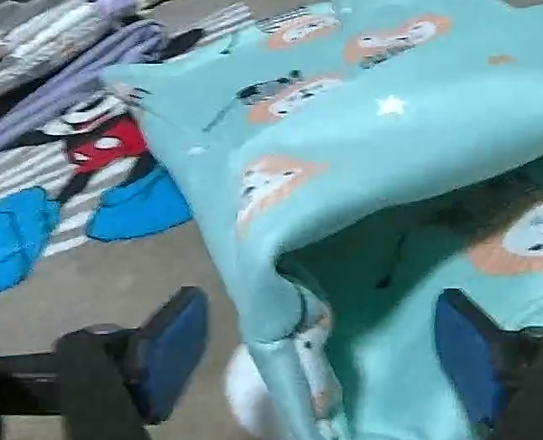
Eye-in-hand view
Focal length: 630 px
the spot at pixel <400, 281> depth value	20.7 centimeters
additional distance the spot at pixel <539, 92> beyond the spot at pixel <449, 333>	6.5 centimeters
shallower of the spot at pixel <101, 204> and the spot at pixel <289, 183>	The spot at pixel <289, 183>
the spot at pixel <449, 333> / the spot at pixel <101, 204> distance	25.7 centimeters
